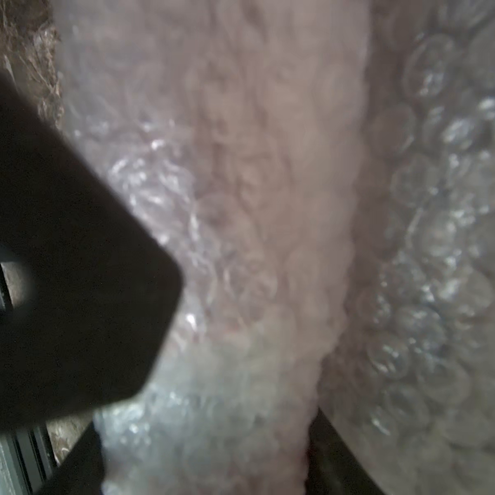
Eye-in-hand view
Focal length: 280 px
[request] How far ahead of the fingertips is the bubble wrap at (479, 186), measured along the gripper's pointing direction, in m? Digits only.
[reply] 0.006
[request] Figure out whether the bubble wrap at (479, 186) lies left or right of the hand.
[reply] right
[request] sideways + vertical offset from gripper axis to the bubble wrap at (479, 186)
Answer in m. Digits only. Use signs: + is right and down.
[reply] [0.067, -0.069]
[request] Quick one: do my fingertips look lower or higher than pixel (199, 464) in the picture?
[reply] higher
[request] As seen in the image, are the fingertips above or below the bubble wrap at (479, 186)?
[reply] below
